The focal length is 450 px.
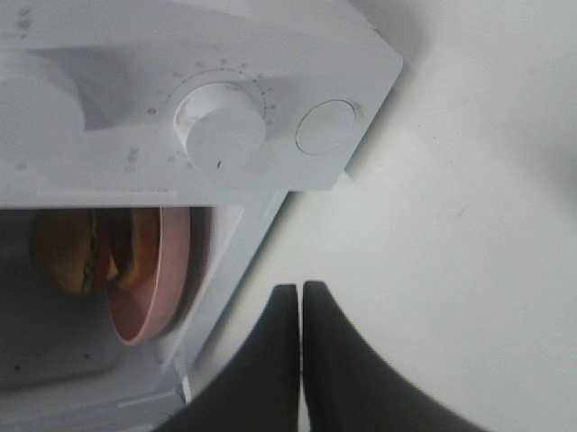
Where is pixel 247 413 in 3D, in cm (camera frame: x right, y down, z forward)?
(-0.6, 2.9, 6.2)

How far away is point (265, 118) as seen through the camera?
8.41 inches

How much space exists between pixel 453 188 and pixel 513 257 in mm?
43

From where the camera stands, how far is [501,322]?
19.5 cm

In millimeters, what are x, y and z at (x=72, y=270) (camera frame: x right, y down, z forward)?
(-191, 63, 400)

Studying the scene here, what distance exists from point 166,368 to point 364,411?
0.424 m

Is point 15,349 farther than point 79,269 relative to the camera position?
Yes

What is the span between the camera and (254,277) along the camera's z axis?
367 millimetres

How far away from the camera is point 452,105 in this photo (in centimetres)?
22.4

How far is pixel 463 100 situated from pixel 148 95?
146 mm

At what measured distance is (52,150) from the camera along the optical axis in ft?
0.553

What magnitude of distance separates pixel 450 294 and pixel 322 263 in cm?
9.8

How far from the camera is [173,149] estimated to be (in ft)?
0.677

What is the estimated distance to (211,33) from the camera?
0.175 metres

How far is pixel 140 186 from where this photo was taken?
0.708 ft

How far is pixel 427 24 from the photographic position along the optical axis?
0.785 ft

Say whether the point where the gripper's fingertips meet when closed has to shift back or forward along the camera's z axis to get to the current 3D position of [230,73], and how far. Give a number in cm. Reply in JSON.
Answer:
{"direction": "forward", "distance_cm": 6.9}

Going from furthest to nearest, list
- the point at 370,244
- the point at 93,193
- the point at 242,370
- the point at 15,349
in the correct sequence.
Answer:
the point at 15,349 → the point at 370,244 → the point at 93,193 → the point at 242,370

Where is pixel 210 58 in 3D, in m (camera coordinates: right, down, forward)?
(-0.032, -0.056, 0.181)

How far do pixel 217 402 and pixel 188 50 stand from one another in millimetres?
143

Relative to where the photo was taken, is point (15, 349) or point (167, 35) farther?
point (15, 349)

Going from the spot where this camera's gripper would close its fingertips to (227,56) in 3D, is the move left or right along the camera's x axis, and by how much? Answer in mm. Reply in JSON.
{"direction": "left", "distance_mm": 25}

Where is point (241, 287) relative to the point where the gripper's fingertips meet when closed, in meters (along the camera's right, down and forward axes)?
(-0.041, 0.044, 0.266)

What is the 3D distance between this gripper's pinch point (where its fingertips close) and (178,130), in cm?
10.3

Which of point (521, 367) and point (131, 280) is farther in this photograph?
point (131, 280)

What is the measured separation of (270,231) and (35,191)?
18.5 centimetres

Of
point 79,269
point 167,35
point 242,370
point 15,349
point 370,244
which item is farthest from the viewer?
point 15,349
